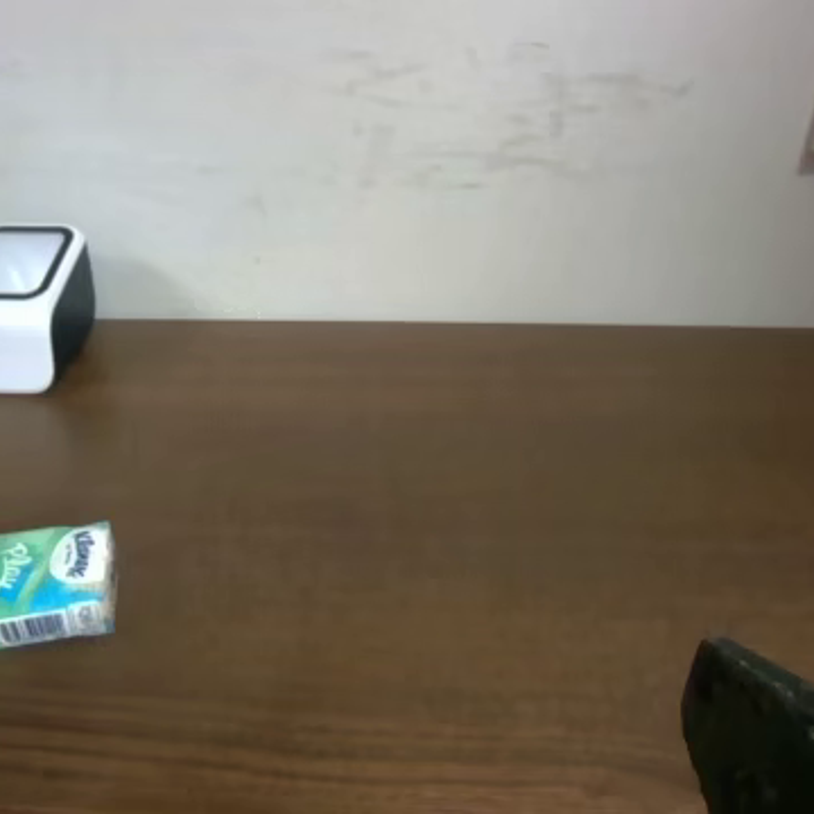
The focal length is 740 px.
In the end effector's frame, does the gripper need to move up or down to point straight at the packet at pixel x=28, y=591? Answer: down
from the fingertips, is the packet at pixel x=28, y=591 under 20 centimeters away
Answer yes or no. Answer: no
